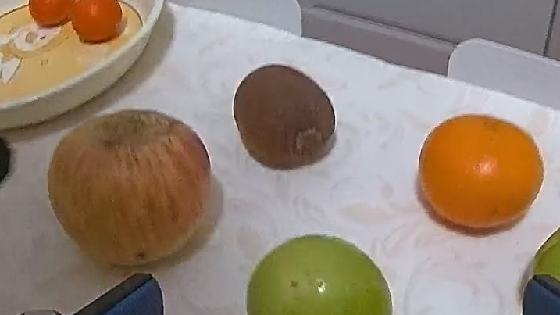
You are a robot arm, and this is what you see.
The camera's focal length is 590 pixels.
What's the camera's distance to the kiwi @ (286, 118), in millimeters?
291 mm
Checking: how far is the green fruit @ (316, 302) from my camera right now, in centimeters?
19.3 cm
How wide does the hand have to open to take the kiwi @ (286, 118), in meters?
0.050 m
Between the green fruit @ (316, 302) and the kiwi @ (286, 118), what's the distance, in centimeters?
12.0 cm
